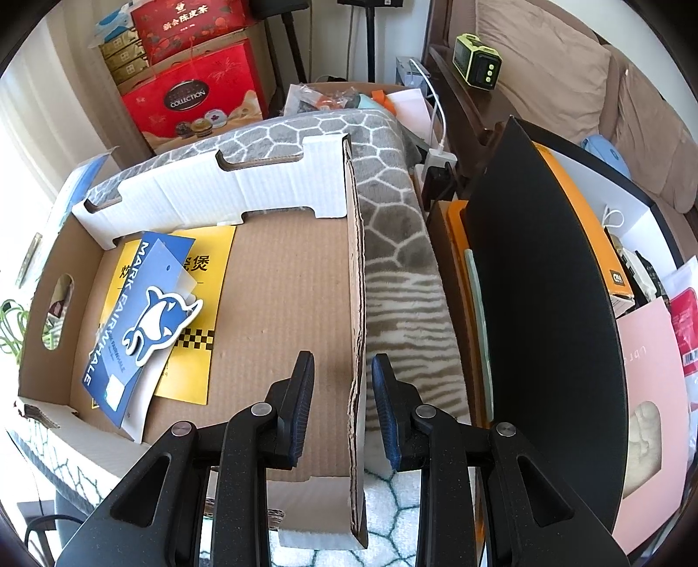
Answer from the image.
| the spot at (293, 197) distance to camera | 163 millimeters |
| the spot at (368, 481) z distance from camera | 112 millimeters |
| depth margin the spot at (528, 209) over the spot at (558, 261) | 26 millimeters |
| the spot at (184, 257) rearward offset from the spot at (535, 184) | 32 millimeters |
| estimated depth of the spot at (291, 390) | 89 millimeters |
